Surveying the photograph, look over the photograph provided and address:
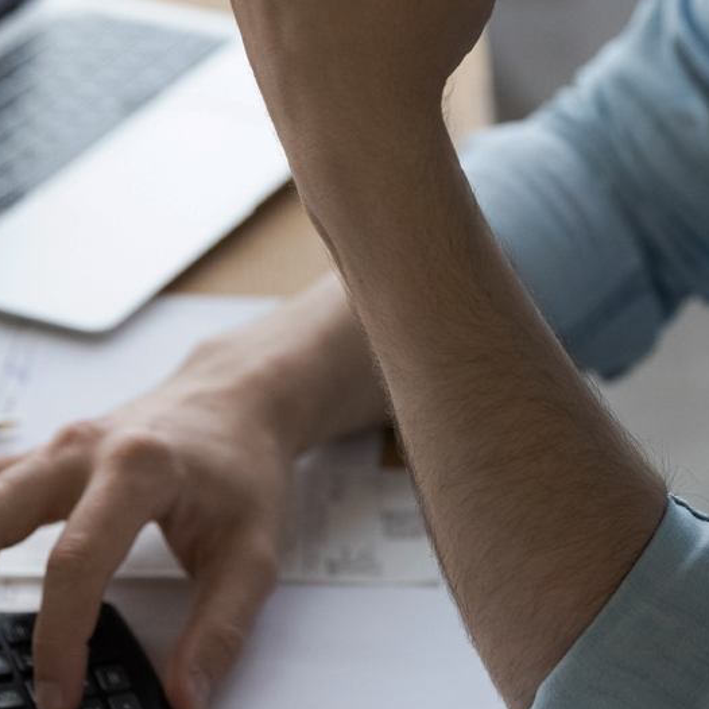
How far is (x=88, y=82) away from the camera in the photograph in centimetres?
122

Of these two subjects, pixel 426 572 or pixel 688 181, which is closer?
pixel 426 572

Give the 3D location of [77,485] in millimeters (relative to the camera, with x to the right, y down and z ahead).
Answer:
(-137, 65, 806)

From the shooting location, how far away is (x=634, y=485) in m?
0.69

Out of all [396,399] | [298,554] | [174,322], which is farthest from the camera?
[174,322]

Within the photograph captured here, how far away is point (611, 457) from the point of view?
27.3 inches

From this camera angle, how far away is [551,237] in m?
1.05

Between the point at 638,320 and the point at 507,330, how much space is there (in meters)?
0.42

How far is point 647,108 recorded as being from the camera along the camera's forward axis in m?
1.09

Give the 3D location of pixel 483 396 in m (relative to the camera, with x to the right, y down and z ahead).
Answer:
(0.05, 0.02, 0.69)

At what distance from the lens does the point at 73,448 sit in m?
0.82

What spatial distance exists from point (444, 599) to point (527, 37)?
1.82 m

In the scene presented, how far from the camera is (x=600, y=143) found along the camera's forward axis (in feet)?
3.61

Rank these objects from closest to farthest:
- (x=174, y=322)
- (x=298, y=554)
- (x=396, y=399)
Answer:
(x=396, y=399), (x=298, y=554), (x=174, y=322)

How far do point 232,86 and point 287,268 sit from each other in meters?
0.22

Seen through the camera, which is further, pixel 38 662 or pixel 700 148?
pixel 700 148

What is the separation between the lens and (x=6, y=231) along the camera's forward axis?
1062 millimetres

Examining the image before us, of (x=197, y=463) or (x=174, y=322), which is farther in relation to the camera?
(x=174, y=322)

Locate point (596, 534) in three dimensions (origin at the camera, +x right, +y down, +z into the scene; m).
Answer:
(0.10, 0.07, 0.67)

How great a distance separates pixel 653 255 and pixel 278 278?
26 cm

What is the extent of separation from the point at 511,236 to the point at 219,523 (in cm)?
32

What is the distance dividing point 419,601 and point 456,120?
477 mm

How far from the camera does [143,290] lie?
40.1 inches
